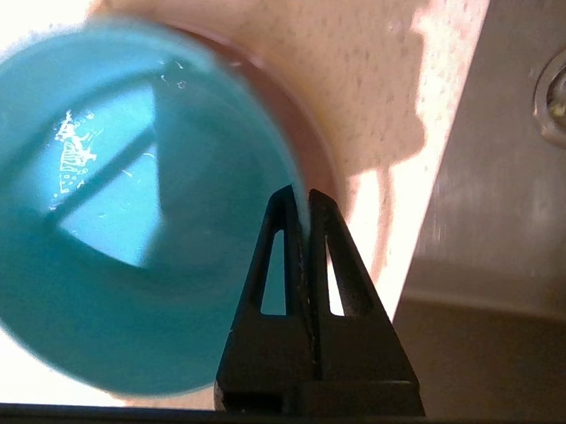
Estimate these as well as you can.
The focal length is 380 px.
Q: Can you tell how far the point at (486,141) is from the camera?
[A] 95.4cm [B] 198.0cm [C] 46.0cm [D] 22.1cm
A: [C]
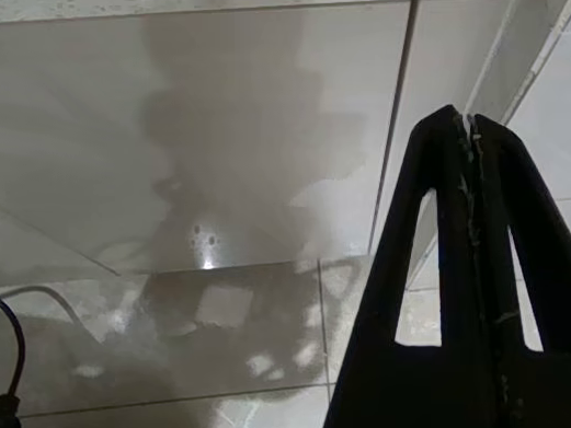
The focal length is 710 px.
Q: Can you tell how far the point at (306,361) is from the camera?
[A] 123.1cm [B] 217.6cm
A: [A]
